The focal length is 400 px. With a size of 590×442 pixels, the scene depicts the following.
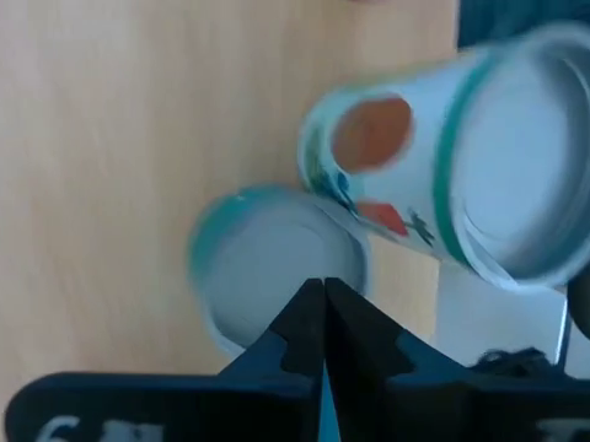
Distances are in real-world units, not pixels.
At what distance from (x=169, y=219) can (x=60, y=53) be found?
63 mm

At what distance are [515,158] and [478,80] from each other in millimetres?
26

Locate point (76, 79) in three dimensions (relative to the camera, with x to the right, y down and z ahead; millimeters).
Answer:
(-70, -46, 125)

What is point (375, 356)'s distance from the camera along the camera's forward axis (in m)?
0.07

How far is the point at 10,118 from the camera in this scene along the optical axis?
4.74 inches

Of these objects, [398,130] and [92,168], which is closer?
[398,130]

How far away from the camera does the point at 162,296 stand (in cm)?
15.0

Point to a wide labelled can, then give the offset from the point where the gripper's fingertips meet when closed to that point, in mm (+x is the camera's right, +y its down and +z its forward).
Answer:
(476, 160), offset (36, -35, -15)

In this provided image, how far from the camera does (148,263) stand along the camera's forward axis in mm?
145

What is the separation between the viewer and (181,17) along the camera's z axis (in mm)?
134

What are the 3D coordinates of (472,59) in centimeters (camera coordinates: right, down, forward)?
(4.1, -3.8, 9.4)

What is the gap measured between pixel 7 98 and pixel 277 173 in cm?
9.2

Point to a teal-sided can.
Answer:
[268,265]

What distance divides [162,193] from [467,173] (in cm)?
10.1

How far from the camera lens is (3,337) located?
0.432 feet

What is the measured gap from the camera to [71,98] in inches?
4.95

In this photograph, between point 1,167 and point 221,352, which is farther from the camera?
point 221,352

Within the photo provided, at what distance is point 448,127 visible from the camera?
89 millimetres

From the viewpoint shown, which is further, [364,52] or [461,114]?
[364,52]
